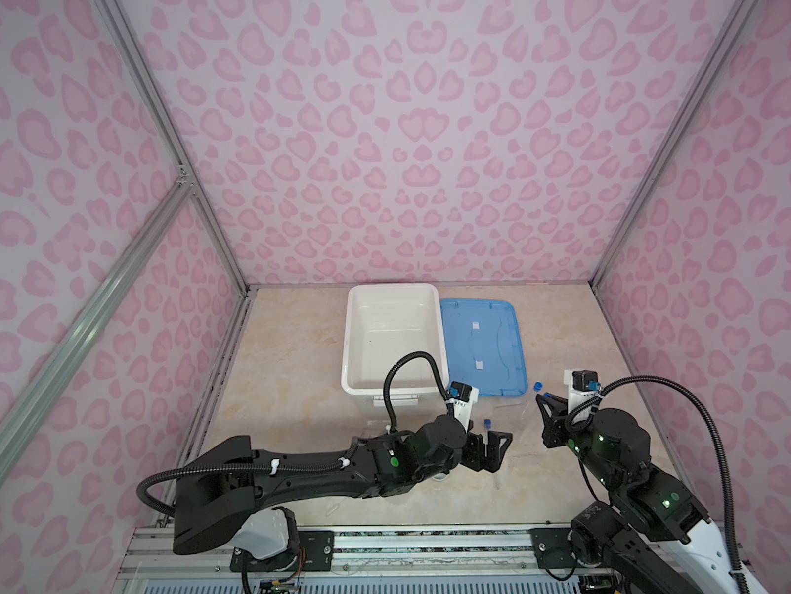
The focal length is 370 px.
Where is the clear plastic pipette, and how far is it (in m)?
(328, 513), 0.803 m
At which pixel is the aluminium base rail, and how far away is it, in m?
(470, 559), 0.738 m
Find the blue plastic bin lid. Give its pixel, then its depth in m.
(483, 351), 1.063 m
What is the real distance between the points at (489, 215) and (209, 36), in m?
0.774
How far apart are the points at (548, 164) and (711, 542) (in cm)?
83.7
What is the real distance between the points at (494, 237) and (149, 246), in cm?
89.2
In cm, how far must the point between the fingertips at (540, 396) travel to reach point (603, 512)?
22.4
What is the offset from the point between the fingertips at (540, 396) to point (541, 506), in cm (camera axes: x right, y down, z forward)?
2.7, 25.5, 6.9
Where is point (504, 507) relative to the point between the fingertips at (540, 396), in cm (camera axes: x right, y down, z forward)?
-5.4, 25.7, 6.9
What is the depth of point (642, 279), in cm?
105.0
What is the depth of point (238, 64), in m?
0.788
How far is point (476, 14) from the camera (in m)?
0.735
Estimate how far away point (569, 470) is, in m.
0.856
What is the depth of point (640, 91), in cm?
82.9
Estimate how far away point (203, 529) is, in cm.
40.7
